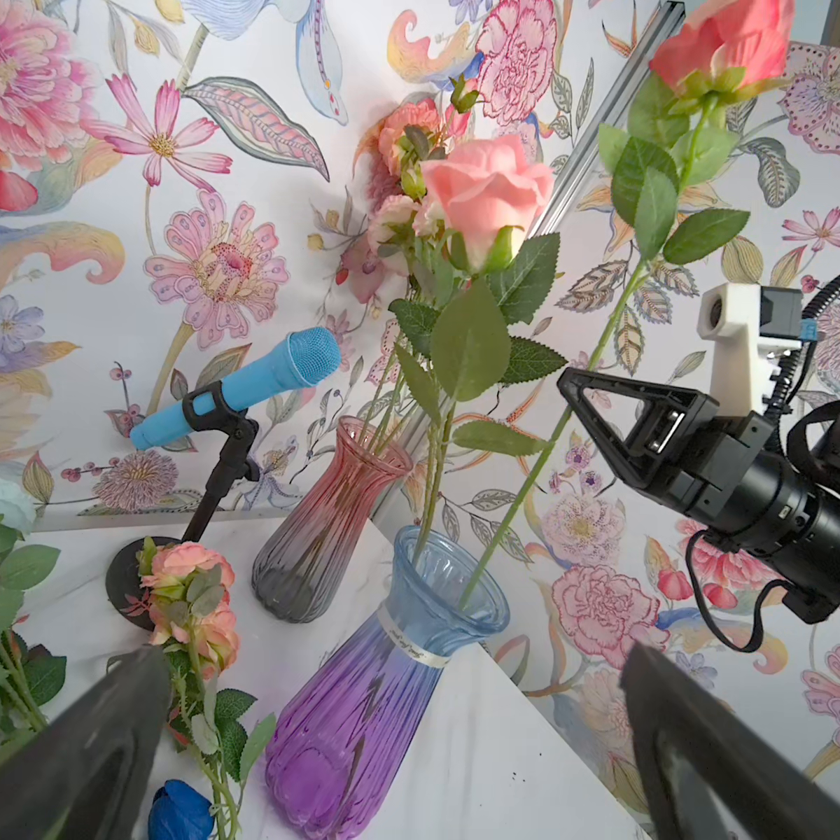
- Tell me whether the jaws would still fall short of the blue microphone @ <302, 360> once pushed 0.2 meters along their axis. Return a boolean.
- true
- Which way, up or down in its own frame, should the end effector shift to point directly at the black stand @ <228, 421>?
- down
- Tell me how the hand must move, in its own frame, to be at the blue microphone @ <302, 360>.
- left: 0.080 meters; down: 0.058 meters; forward: 0.315 meters
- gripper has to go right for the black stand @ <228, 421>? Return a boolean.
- false
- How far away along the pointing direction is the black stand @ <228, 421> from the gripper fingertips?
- roughly 0.326 meters
